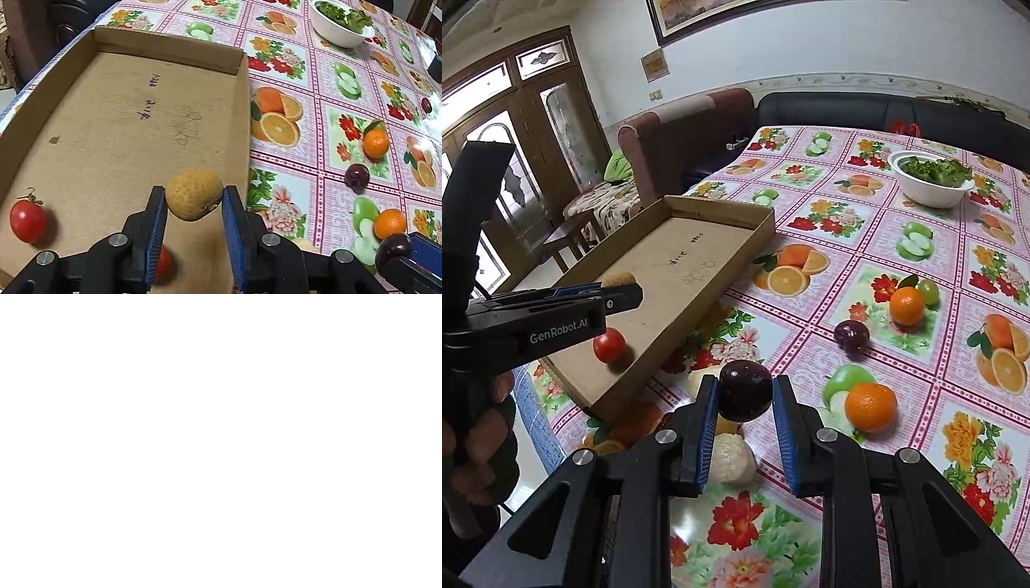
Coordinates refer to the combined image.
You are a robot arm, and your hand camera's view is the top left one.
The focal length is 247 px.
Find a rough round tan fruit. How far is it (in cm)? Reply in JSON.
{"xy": [194, 193], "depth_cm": 10.9}
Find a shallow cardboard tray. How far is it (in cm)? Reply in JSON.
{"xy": [110, 116], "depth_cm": 24.1}
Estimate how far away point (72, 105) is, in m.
0.247
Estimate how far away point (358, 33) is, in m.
0.374
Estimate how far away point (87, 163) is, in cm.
20.4
